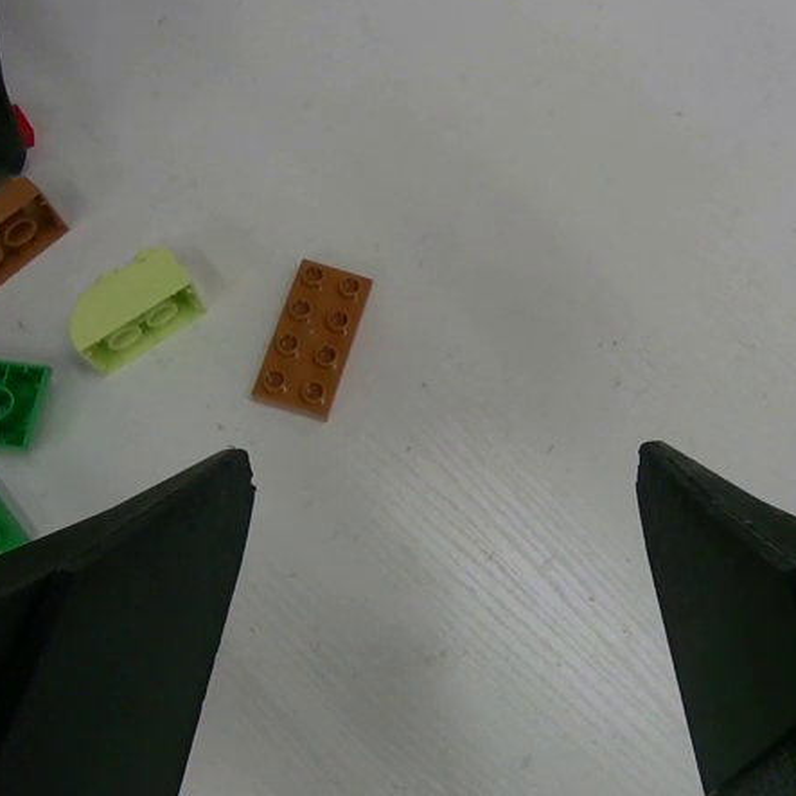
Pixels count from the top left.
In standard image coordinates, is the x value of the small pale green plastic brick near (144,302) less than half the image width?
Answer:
Yes
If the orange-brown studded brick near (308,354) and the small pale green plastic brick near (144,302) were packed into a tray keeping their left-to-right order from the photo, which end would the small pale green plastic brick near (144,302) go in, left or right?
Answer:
Left
